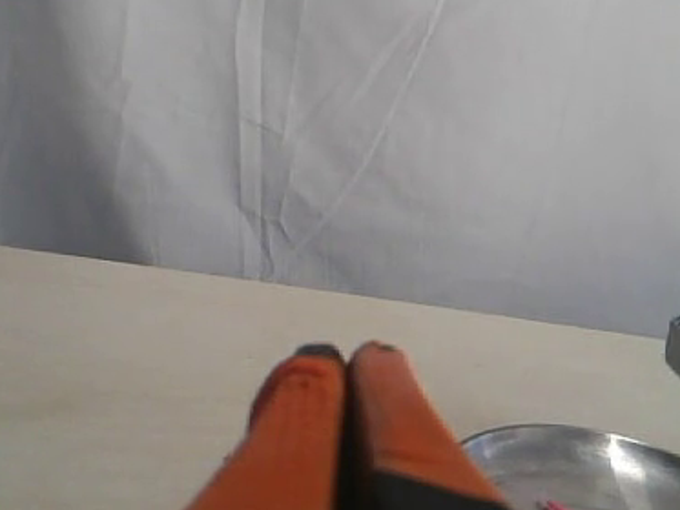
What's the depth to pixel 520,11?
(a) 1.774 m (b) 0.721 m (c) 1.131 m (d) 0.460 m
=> b
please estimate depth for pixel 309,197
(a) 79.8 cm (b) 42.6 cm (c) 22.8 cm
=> a
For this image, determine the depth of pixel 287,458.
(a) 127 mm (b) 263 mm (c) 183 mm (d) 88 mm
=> d
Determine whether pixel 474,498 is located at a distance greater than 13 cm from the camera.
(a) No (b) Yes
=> a
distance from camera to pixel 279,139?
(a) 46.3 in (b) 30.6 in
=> b
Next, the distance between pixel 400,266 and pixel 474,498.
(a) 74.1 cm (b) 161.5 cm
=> a
